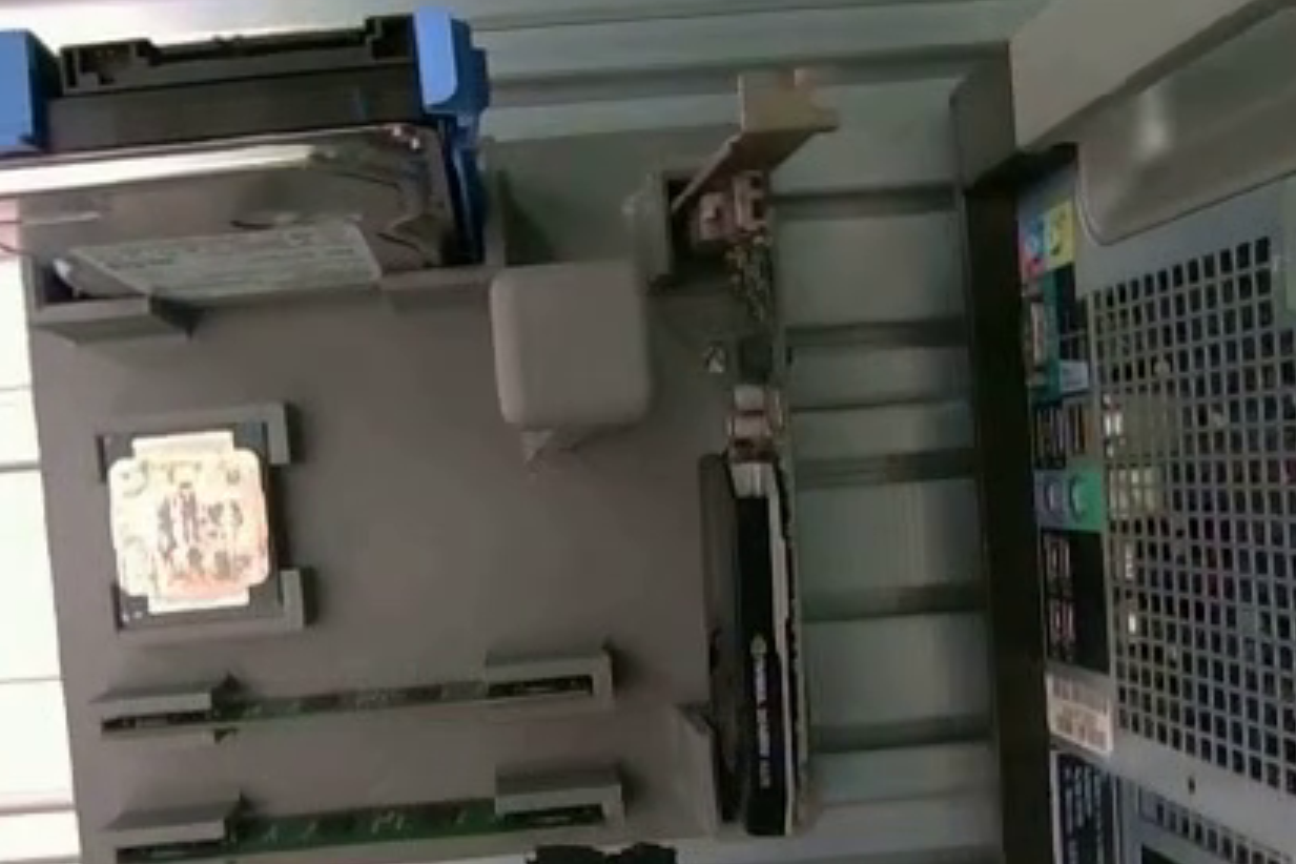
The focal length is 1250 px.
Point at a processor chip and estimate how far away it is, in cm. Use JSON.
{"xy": [187, 496], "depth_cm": 34.8}
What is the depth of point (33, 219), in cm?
23.7
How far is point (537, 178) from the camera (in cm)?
36.2
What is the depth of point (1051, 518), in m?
0.35
